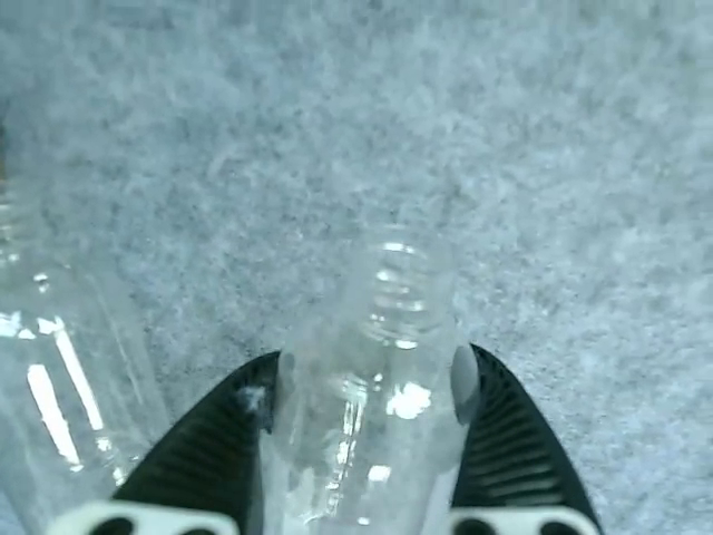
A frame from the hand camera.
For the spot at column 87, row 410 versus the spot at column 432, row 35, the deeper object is the spot at column 87, row 410.
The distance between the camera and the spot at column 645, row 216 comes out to 12.0 cm.
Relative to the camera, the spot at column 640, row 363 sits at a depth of 13.8 cm.
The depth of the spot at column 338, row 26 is 10.6 cm.
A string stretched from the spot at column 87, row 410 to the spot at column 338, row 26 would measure 13.6 cm.
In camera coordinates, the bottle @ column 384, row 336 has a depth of 12.9 cm.
